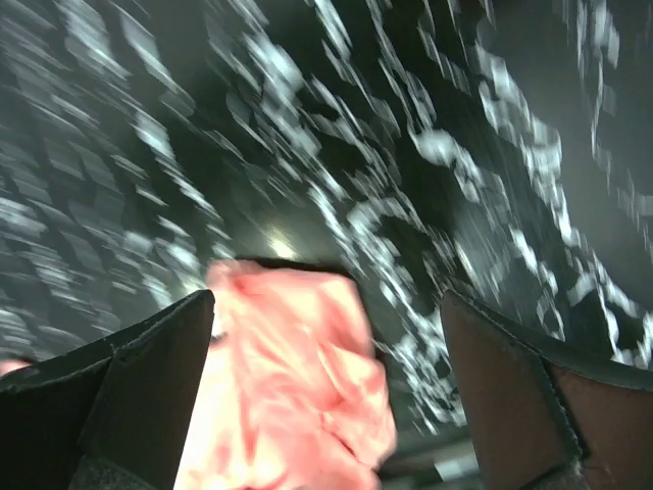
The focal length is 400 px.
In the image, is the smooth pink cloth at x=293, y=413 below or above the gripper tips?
In the image, the smooth pink cloth at x=293, y=413 is below the gripper tips.
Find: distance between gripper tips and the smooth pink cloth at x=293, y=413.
It measures 27 centimetres.
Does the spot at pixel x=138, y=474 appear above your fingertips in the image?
No.
